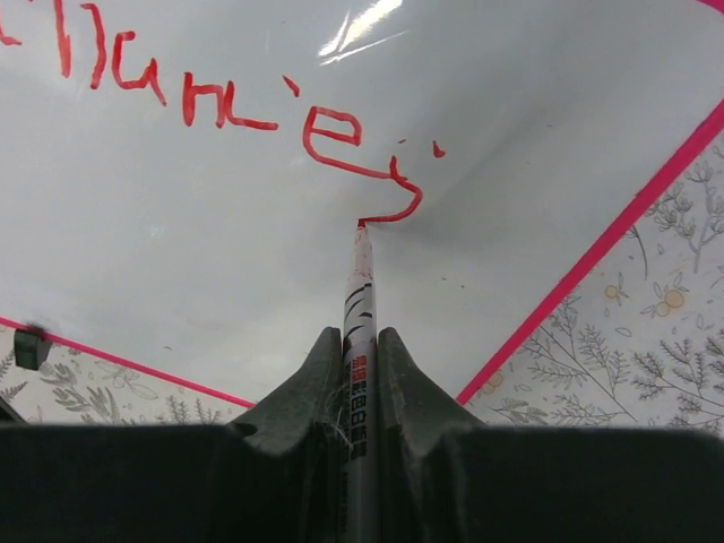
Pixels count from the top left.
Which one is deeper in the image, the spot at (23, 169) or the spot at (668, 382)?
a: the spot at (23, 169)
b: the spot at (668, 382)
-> b: the spot at (668, 382)
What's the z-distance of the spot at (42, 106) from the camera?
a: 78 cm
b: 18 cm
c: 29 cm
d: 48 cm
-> b: 18 cm
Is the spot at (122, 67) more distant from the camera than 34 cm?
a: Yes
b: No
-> b: No
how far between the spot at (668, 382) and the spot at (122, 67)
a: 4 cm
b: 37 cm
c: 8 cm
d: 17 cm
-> b: 37 cm
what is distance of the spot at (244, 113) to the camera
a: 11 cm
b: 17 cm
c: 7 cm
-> b: 17 cm
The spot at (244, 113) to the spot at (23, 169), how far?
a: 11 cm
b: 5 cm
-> a: 11 cm
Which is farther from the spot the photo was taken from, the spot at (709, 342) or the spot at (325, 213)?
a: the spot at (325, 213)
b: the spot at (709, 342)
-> b: the spot at (709, 342)
